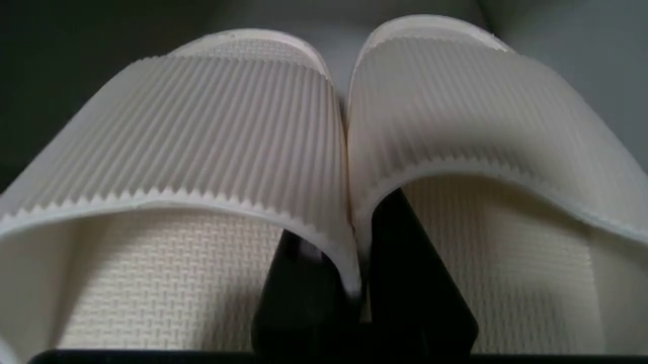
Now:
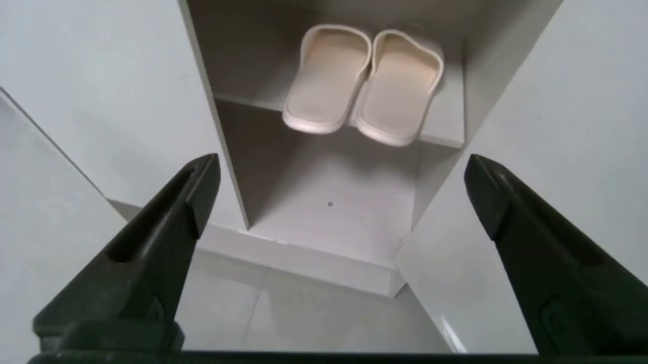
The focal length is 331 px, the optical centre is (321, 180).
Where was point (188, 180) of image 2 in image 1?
on the gripper
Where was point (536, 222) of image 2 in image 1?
on the gripper
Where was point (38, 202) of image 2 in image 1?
out of view
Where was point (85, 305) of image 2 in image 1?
on the gripper
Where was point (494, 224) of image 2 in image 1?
on the gripper
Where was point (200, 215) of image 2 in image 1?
on the gripper
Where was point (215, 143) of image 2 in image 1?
out of view
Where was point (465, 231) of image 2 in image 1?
out of view
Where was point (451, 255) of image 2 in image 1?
out of view
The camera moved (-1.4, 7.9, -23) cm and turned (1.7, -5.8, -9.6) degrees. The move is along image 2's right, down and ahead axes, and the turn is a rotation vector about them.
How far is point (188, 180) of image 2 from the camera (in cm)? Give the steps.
Match in image 1: it moves with the camera, so can't triangulate
Depth ≈ 10.8 cm
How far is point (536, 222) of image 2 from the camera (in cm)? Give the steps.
Match in image 1: it moves with the camera, so can't triangulate
Depth ≈ 9.1 cm
